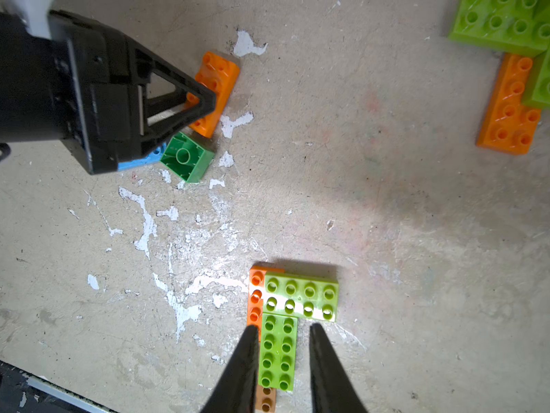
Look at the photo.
[request] Please give the three-axis offset from the jaws to the lime green studded plastic brick at (277, 341). Reply in plain English.
[reply] To get to the lime green studded plastic brick at (277, 341): 5 millimeters left, 103 millimeters down and 70 millimeters forward.
[request] Find: distance between gripper tips and the orange lego brick at (510, 119). Tell me briefly.
[reply] About 221 millimeters.
